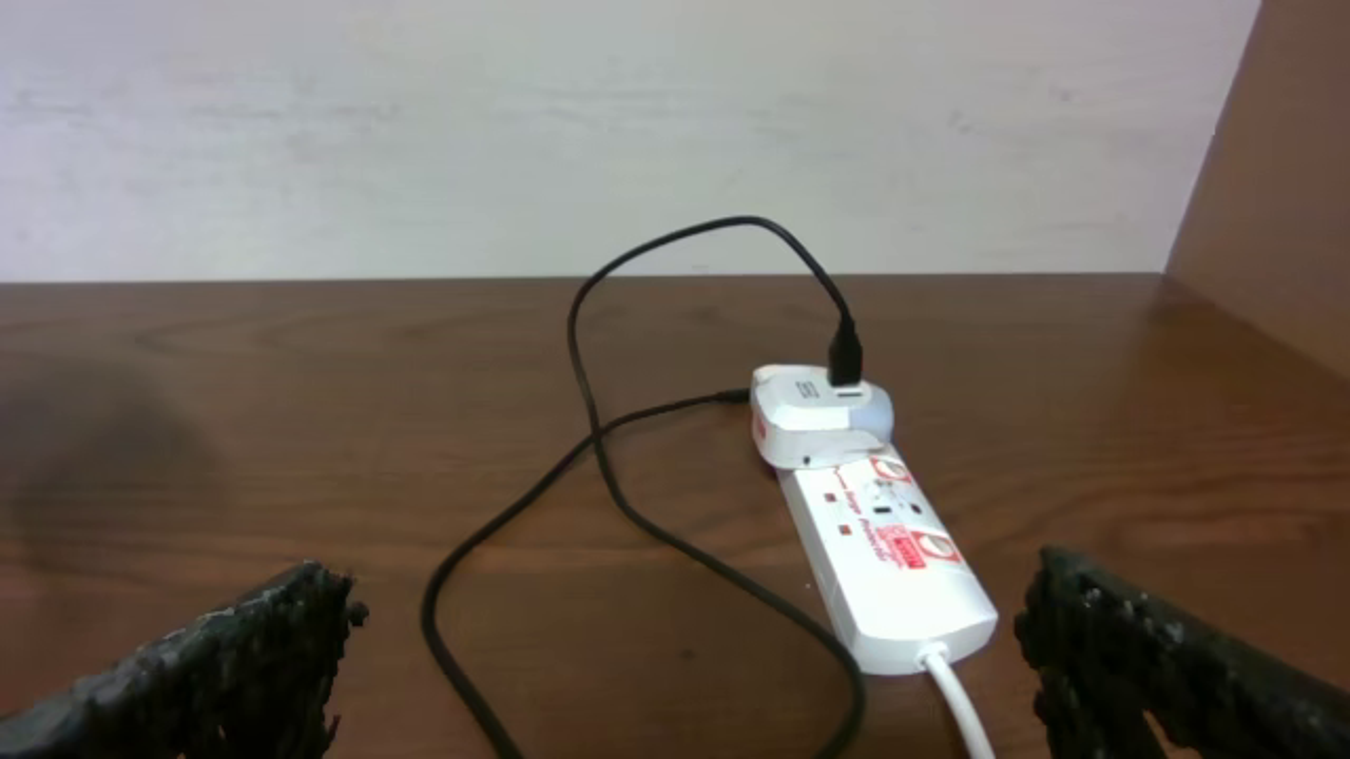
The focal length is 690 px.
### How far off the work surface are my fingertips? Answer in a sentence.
I'd estimate 16.6 cm.

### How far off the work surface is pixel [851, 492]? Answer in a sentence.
It's 2.5 cm up.

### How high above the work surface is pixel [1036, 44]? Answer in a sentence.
Its height is 20.1 cm.

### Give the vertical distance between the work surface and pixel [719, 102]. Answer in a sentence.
It's 15.1 cm up.

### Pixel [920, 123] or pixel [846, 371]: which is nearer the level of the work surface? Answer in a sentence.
Pixel [846, 371] is lower.

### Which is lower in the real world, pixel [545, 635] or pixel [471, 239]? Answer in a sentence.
It's pixel [545, 635].

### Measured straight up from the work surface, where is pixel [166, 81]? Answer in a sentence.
Its height is 16.2 cm.

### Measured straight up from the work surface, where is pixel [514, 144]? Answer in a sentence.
It's 11.6 cm up.

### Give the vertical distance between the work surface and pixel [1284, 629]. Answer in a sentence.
Its height is 0.0 cm.

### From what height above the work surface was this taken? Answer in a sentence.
It's 24.4 cm up.

